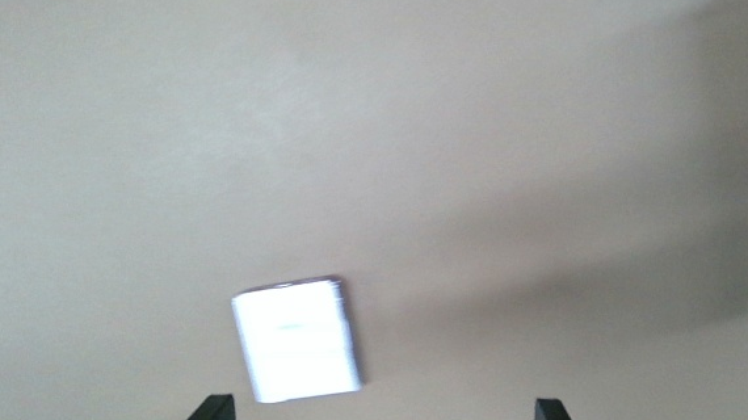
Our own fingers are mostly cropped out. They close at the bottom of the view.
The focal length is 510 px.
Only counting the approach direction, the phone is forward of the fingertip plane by 21cm.
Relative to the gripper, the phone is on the left.
